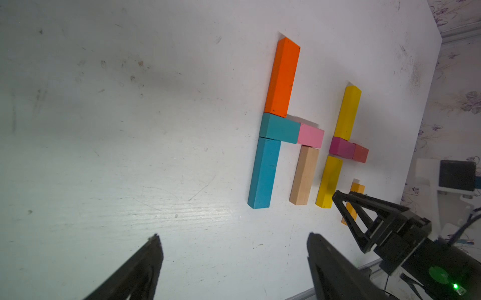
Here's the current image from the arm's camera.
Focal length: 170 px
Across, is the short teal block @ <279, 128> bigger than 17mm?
Yes.
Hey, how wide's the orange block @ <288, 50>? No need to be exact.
Just about 3cm.
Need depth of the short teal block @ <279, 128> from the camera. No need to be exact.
I'd estimate 22cm.
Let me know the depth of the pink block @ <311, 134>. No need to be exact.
Roughly 26cm from the viewpoint.
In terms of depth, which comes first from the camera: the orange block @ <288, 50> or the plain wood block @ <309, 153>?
The nearer one is the orange block.
